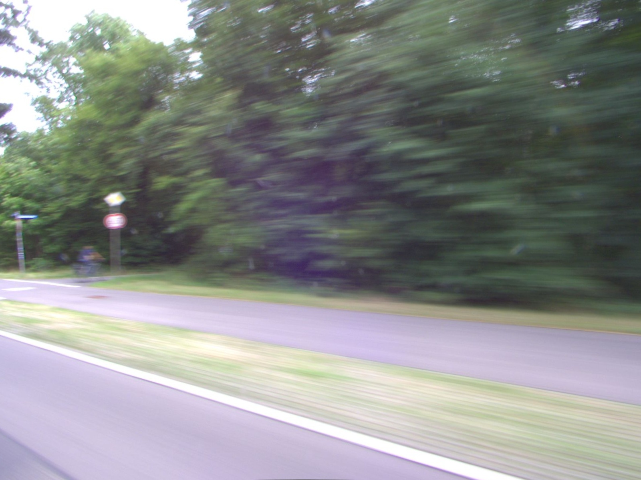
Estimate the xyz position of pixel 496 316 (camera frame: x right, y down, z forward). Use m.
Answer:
(3.68, 1.54, 8.37)

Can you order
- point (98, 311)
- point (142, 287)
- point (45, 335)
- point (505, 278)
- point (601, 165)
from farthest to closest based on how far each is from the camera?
point (142, 287)
point (601, 165)
point (98, 311)
point (505, 278)
point (45, 335)

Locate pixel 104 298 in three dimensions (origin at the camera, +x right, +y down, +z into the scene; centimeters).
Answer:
(-670, 174, 1187)

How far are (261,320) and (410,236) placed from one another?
459 centimetres

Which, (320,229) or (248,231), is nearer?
(320,229)

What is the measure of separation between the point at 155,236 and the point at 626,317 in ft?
89.0

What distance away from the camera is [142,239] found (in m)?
25.9

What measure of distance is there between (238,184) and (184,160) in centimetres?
222

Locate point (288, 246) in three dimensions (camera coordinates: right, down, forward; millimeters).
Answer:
(-1071, 204, 12898)

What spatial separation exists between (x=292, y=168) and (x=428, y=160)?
5.70 m

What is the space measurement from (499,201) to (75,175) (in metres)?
25.5

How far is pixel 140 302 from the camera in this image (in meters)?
11.0

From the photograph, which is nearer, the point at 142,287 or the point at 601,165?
the point at 601,165

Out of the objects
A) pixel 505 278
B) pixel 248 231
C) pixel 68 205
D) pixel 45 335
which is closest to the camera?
pixel 45 335

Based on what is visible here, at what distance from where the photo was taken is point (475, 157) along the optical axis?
9.14 meters

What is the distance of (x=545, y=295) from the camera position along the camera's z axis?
9.71 metres

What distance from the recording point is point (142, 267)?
26.6 metres

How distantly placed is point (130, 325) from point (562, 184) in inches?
418

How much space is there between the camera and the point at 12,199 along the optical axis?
22910 mm

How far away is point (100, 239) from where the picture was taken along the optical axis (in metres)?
25.1

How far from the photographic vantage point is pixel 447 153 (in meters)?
9.27

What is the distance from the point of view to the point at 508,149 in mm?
9148

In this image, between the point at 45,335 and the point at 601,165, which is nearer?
the point at 45,335
